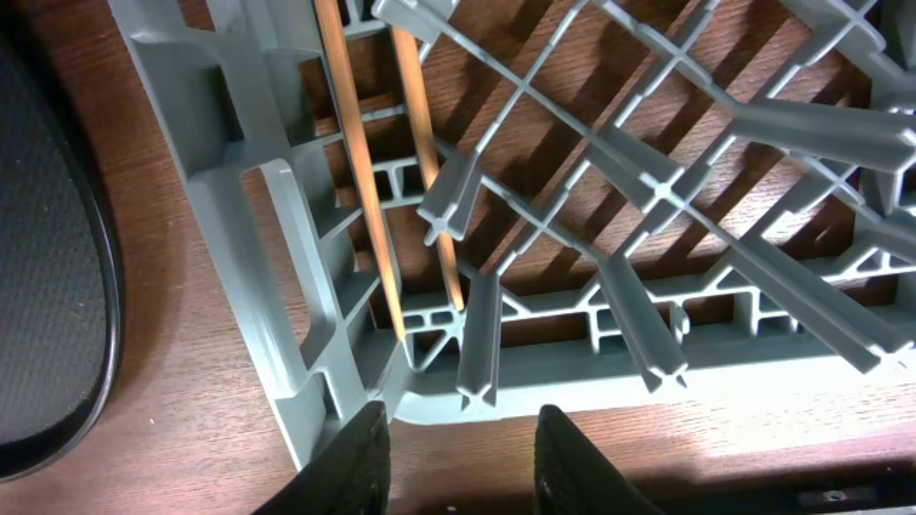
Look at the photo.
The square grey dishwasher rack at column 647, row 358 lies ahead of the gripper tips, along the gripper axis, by 3.5cm.
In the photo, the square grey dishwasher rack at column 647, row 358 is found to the right of the gripper.
